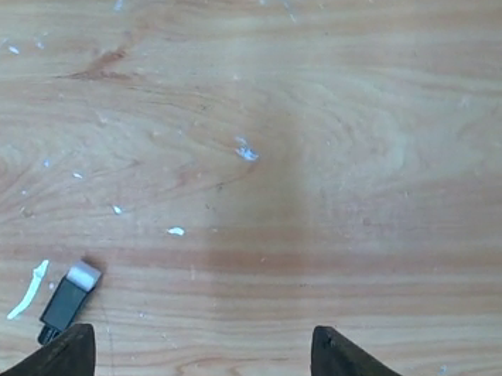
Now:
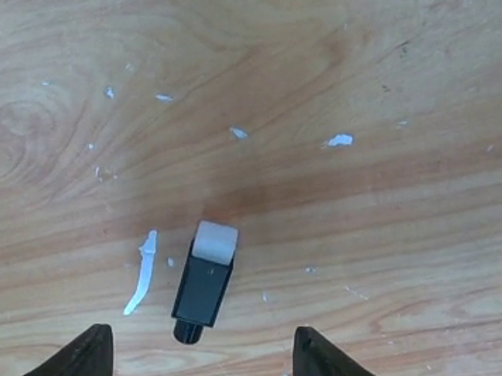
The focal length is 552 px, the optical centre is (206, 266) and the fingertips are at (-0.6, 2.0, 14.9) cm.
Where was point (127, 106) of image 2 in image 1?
[54, 175]
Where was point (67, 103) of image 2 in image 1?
[18, 162]
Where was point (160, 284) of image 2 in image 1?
[38, 301]
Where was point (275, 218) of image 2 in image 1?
[125, 271]
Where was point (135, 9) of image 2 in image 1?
[75, 121]
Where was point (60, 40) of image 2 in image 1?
[27, 124]
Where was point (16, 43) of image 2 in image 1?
[0, 118]
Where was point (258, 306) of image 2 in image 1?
[101, 334]
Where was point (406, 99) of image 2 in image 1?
[218, 216]
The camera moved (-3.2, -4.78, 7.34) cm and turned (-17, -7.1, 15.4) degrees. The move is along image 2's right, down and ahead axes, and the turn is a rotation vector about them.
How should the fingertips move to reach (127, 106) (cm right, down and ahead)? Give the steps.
Match in image 1: (54, 175)
Lens distortion: small
Corrected for the turn = (54, 175) rotated by (17, 7.1, -15.4) degrees = (73, 39)
Parallax in y = 39 - 106 = -67 px
Pixels from centre = 39 - 266 = -227 px
Depth = (focal length * move down - pixels from centre * move ahead) / parallax = (552 * (-4.78) - (-227) * 7.34) / (-67) = (-2638.56 - (-1666.18)) / (-67) = -972.38 / (-67) = 14.5 cm
Right of the camera = (x - centre x) * depth / focal length = (127 - 206) * 14.5 / 552 = -2.1 cm
Down from the camera = (y - centre y) * depth / focal length = (106 - 266) * 14.5 / 552 = -4.2 cm
From the fingertips = (right, down, depth) - fingertips = (-2.1, -4.2, 14.5) - (-0.6, 2.0, 14.9) = (-1.5, -6.2, -0.4) cm
If I closed now, would that point be between the fingertips? no
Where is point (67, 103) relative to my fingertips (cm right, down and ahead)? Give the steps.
Match in image 1: (18, 162)
Lens distortion: small
Corrected for the turn = (18, 162) rotated by (17, 7.1, -15.4) degrees = (34, 37)
Parallax in y = 37 - 103 = -66 px
Pixels from centre = 37 - 266 = -229 px
Depth = (focal length * move down - pixels from centre * move ahead) / parallax = (552 * (-4.78) - (-229) * 7.34) / (-66) = (-2638.56 - (-1680.86)) / (-66) = -957.7 / (-66) = 14.5 cm
Right of the camera = (x - centre x) * depth / focal length = (67 - 206) * 14.5 / 552 = -3.7 cm
Down from the camera = (y - centre y) * depth / focal length = (103 - 266) * 14.5 / 552 = -4.3 cm
From the fingertips = (right, down, depth) - fingertips = (-3.7, -4.3, 14.5) - (-0.6, 2.0, 14.9) = (-3.1, -6.3, -0.4) cm
If I closed now, would that point be between the fingertips? no
